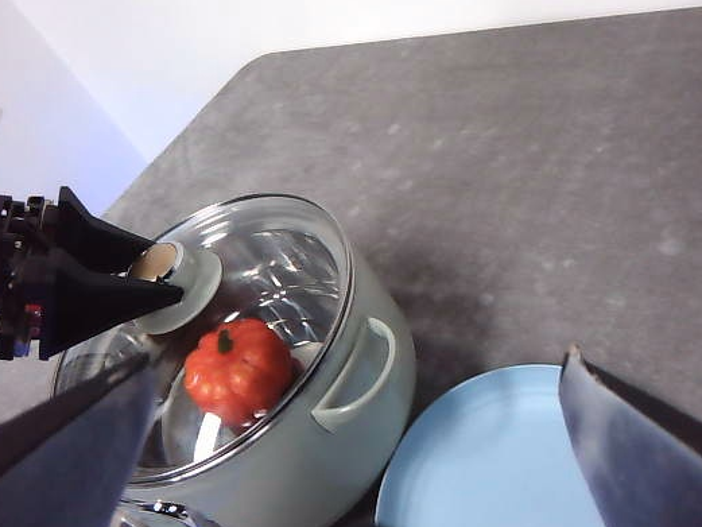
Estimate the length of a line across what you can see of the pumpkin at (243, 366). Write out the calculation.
Actual size ≈ 7.5 cm
Edge pixels: (200, 409), (276, 334)
Size in the image = √((276 - 200)² + (409 - 334)²) = 107 px
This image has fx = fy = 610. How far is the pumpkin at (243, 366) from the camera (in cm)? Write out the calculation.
Depth = focal length · actual size / size in the image = 610 · 7.5 / 107 = 42.8 cm
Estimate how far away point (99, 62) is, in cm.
134.9
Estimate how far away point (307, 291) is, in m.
0.515
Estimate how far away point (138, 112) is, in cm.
142.8
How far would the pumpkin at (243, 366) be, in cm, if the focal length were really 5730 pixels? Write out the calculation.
Depth = focal length · actual size / size in the image = 5730 · 7.5 / 107 = 401.6 cm
